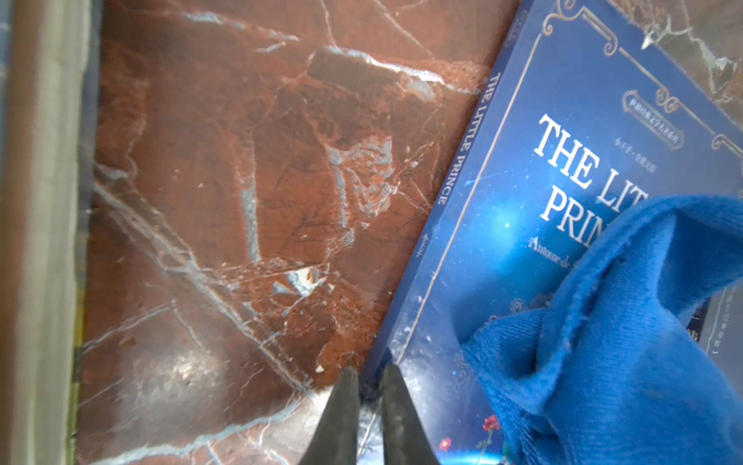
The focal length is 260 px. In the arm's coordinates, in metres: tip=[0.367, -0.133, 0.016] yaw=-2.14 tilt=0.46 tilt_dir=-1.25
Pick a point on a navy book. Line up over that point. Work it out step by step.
Navy book: at (594, 131)
Where the gripper would land: (366, 370)
Error right in the image ≈ 0.102 m
Error up in the image ≈ 0.088 m
Image right, in the arm's axes = (cos(yaw), sin(yaw)) = (cos(-2.14), sin(-2.14)) = (-0.539, -0.842)
Image up, in the arm's axes = (-sin(yaw), cos(yaw)) = (0.842, -0.539)
Move = error right · image right + error up · image up = 0.102 · (-0.539, -0.842) + 0.088 · (0.842, -0.539) = (0.019, -0.133) m
Target = tip + move = (0.367, -0.133) + (0.019, -0.133) = (0.386, -0.266) m
Distance to move = √(0.019² + (-0.133)²) = 0.134 m
Already lined up (within 0.02 m)? 0.134 ≥ 0.02, so no
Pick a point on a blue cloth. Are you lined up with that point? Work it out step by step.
Blue cloth: at (617, 344)
Where the gripper would land: (366, 370)
Error right in the image ≈ 0.092 m
Error up in the image ≈ 0.008 m
Image right, in the arm's axes = (cos(yaw), sin(yaw)) = (cos(-2.14), sin(-2.14)) = (-0.539, -0.842)
Image up, in the arm's axes = (-sin(yaw), cos(yaw)) = (0.842, -0.539)
Move = error right · image right + error up · image up = 0.092 · (-0.539, -0.842) + 0.008 · (0.842, -0.539) = (-0.043, -0.082) m
Target = tip + move = (0.367, -0.133) + (-0.043, -0.082) = (0.324, -0.215) m
Distance to move = √((-0.043)² + (-0.082)²) = 0.093 m
Lined up (within 0.02 m)? 0.093 ≥ 0.02, so no
